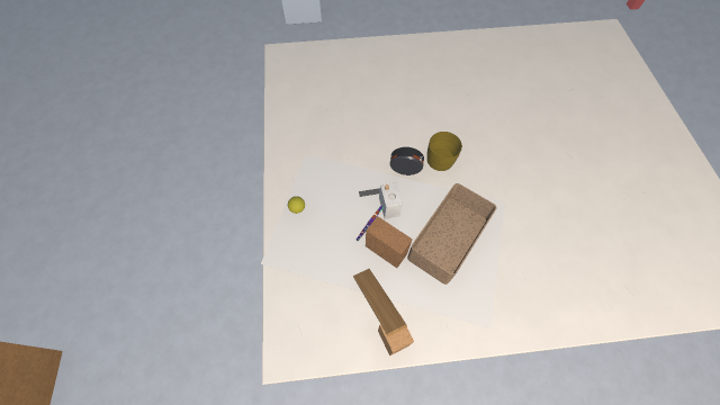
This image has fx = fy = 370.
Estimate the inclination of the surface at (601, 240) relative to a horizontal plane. approx. 0°
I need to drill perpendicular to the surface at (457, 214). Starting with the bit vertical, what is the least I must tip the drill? approx. 0°
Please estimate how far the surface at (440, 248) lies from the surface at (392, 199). approx. 6 inches
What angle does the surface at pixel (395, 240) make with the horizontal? approx. 1°
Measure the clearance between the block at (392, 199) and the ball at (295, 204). approx. 7 inches
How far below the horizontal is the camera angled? approx. 63°
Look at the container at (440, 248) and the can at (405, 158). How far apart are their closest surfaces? approx. 4 inches
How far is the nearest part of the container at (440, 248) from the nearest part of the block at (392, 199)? approx. 3 inches
